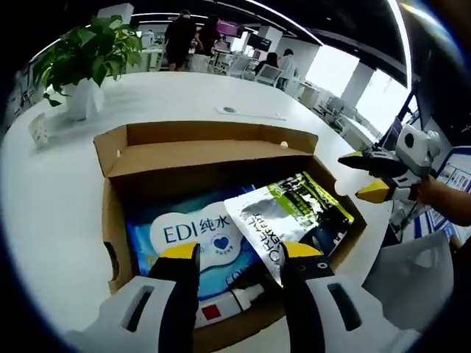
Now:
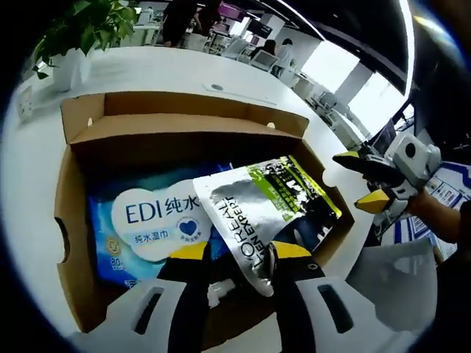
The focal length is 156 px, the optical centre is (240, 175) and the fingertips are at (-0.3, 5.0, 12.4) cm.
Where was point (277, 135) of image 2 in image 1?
[290, 155]
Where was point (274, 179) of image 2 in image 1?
[292, 195]
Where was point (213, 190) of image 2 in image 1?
[243, 209]
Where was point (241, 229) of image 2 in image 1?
[268, 240]
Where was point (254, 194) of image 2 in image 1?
[276, 210]
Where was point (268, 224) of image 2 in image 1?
[290, 234]
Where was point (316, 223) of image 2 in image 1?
[331, 229]
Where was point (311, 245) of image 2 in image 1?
[328, 249]
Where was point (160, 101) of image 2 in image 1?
[179, 130]
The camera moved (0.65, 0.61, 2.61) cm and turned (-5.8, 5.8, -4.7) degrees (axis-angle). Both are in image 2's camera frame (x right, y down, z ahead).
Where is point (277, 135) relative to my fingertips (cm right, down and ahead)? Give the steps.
Match in image 1: (290, 155)
Lens distortion: small
Corrected for the turn = (290, 155) rotated by (5.8, -5.8, 4.7) degrees = (276, 143)
Disparity in y = 143 - 135 = 8 px, too small to triangulate
Depth: about 19.5 cm
Right of the camera: about 4.7 cm
Down from the camera: about -5.2 cm
From the fingertips = (right, down, depth) - fingertips = (4.7, -5.2, 19.5) - (-0.3, 5.0, 12.4) = (5.0, -10.2, 7.1) cm
Between the fingers? no
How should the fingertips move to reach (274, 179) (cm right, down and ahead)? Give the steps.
Match in image 1: (292, 195)
Lens distortion: small
Corrected for the turn = (292, 195) rotated by (5.8, -5.8, 4.7) degrees = (274, 182)
Disparity in y = 182 - 179 = 3 px, too small to triangulate
Depth: about 18.0 cm
Right of the camera = (x - centre x) * depth / focal length = (274 - 240) * 18.0 / 156 = 3.9 cm
Down from the camera = (y - centre y) * depth / focal length = (179 - 175) * 18.0 / 156 = 0.5 cm
From the fingertips = (right, down, depth) - fingertips = (3.9, 0.5, 18.0) - (-0.3, 5.0, 12.4) = (4.2, -4.5, 5.6) cm
Between the fingers? no
